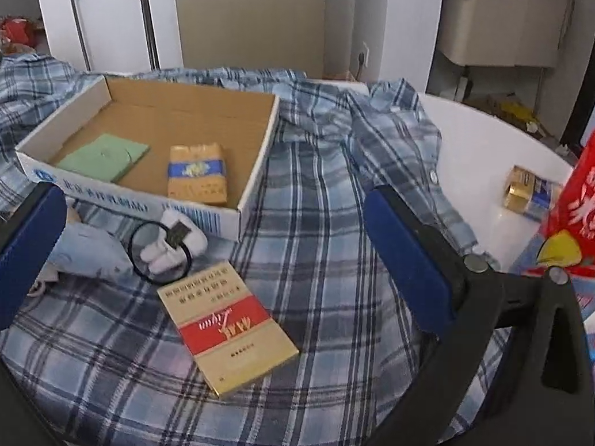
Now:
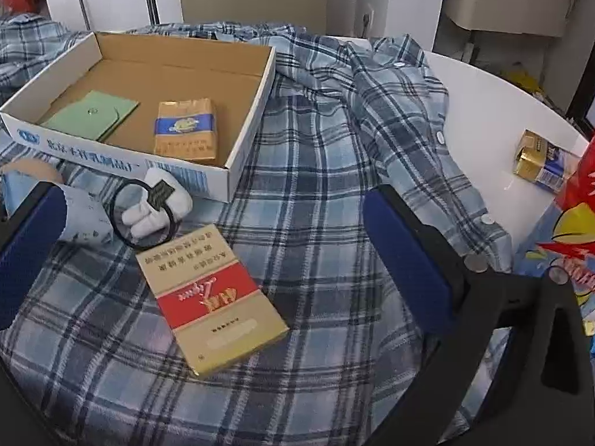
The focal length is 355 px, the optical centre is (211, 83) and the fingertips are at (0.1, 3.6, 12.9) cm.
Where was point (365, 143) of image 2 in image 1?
[363, 184]
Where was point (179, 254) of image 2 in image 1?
[197, 288]
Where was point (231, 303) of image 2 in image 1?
[246, 330]
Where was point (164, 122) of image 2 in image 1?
[177, 166]
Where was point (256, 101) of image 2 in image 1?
[263, 147]
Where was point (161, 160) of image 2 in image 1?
[176, 202]
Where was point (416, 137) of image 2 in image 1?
[411, 178]
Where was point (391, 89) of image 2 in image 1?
[387, 134]
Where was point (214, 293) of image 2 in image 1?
[231, 322]
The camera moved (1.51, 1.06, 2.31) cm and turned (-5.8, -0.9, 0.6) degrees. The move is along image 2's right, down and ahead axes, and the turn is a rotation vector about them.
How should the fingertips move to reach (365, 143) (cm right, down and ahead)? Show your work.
Match in image 1: (363, 184)
Lens distortion: too large to triangulate
Estimated depth ≈ 27.7 cm
Right of the camera ≈ 13.0 cm
Down from the camera ≈ 5.0 cm
From the fingertips = (right, down, depth) − fingertips = (13.0, 5.0, 27.7) − (0.1, 3.6, 12.9) = (12.9, 1.4, 14.8) cm
Between the fingers? no
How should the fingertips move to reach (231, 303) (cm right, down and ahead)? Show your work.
Match in image 1: (246, 330)
Lens distortion: too large to triangulate
Estimated depth ≈ 16.9 cm
Right of the camera ≈ 1.1 cm
Down from the camera ≈ 12.2 cm
From the fingertips = (right, down, depth) − fingertips = (1.1, 12.2, 16.9) − (0.1, 3.6, 12.9) = (1.0, 8.6, 4.0) cm
Between the fingers? no
